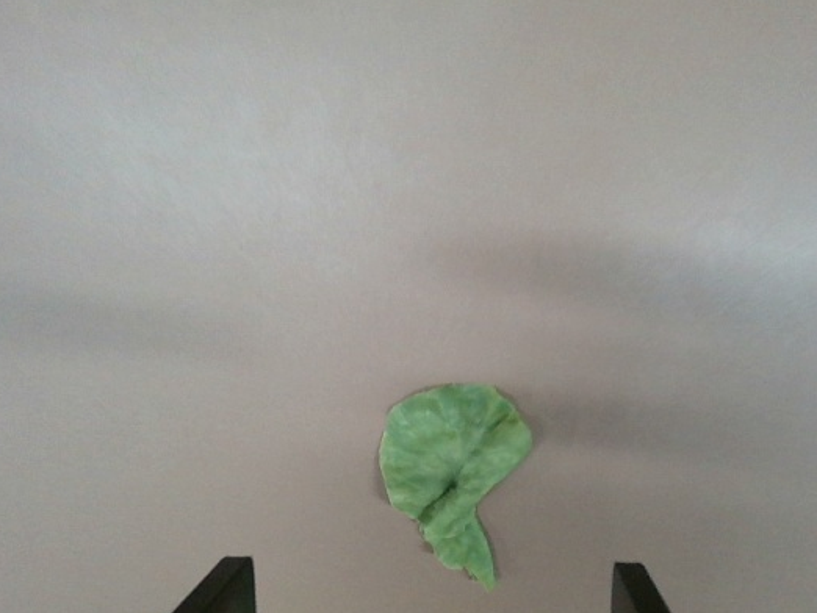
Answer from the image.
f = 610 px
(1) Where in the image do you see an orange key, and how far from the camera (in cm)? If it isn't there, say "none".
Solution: none
(2) Give the pixel coordinates of the lettuce. If it isn't there, say "none".
Solution: (449,471)
